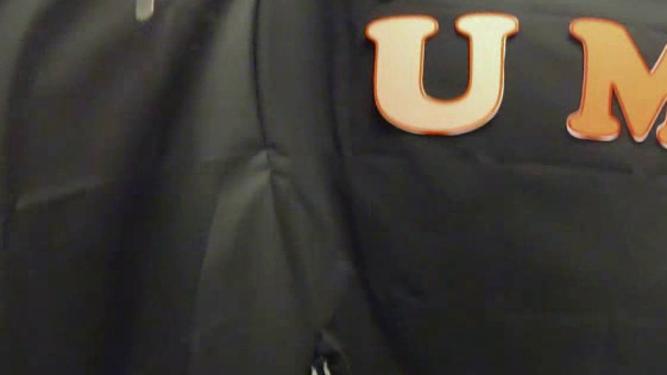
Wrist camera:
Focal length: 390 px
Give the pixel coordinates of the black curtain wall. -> (590, 289)
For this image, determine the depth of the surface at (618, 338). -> 598 mm.
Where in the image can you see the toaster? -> No toaster in view, so I can't say.
